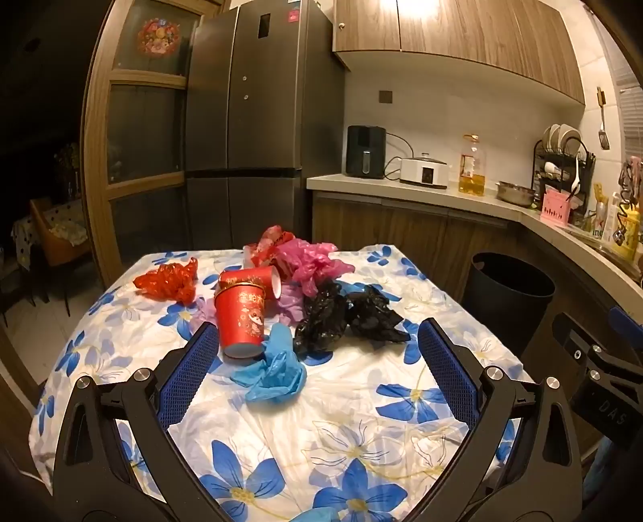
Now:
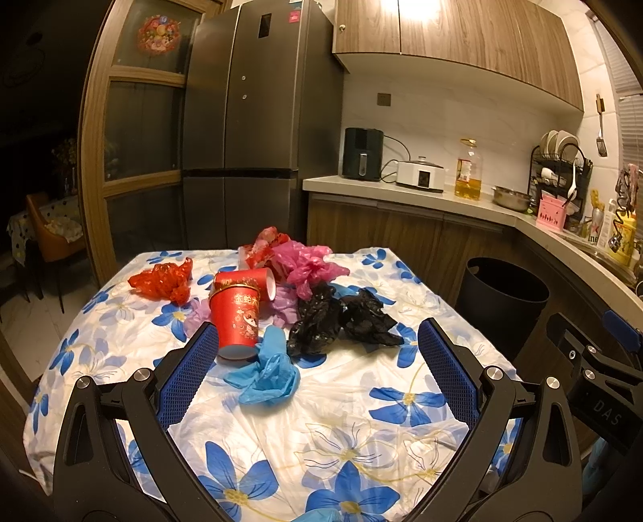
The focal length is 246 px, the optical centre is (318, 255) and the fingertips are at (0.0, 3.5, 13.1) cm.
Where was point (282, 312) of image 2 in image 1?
[288, 310]
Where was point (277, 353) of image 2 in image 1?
[283, 351]
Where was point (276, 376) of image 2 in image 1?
[282, 373]
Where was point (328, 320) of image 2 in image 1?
[334, 317]
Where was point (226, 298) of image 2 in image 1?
[231, 297]
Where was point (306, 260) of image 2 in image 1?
[311, 258]
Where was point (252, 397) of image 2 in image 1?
[258, 395]
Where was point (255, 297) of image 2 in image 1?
[260, 295]
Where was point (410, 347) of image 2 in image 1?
[416, 344]
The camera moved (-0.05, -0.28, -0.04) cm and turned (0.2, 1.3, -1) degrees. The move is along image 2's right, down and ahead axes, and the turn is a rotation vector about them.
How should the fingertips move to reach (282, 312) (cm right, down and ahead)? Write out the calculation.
In image 1: (288, 310)
Lens distortion: small
Corrected for the turn = (288, 310) rotated by (-0.2, -1.3, 1) degrees = (281, 310)
Disparity in y = 310 - 312 = -2 px, too small to triangulate
Depth by eye ~ 37.2 cm
Right of the camera ~ -5.6 cm
Down from the camera ~ 8.8 cm
Offset = (right, down, depth) - fingertips = (-5.6, 8.8, 37.2) - (0.0, 3.5, 13.1) = (-5.6, 5.3, 24.1) cm
If I closed now, would that point be between the fingertips? no
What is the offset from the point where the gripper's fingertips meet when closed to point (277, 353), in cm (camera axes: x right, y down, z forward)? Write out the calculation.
In image 1: (283, 351)
Lens distortion: small
Corrected for the turn = (283, 351) rotated by (-0.2, -1.3, 1) degrees = (276, 352)
Disparity in x = 276 - 277 = -1 px, too small to triangulate
Depth by eye ~ 26.1 cm
Right of the camera ~ -4.7 cm
Down from the camera ~ 11.2 cm
Offset = (right, down, depth) - fingertips = (-4.7, 11.2, 26.1) - (0.0, 3.5, 13.1) = (-4.7, 7.7, 13.0) cm
If I closed now, would that point be between the fingertips? no
